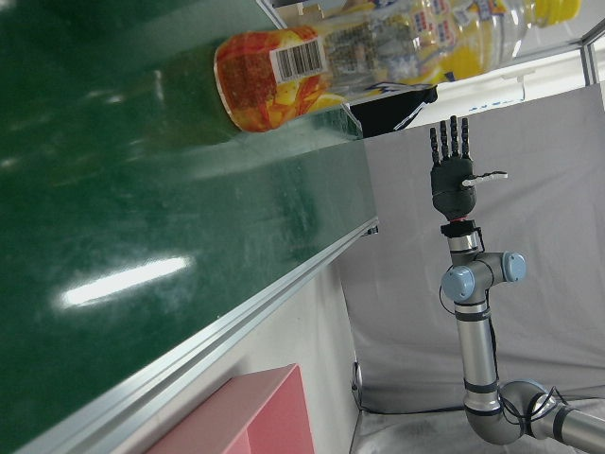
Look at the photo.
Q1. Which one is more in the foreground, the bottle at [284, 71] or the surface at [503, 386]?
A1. bottle at [284, 71]

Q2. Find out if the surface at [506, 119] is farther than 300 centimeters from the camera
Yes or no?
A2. no

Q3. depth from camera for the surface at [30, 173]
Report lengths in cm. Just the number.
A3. 12

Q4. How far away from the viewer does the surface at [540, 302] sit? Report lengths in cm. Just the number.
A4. 142

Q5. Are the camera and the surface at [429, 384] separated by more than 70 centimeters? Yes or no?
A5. yes

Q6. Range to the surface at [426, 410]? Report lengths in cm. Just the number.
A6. 149

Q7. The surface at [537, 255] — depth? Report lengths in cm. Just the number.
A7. 141

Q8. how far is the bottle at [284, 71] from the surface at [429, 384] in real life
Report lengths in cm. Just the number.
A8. 147

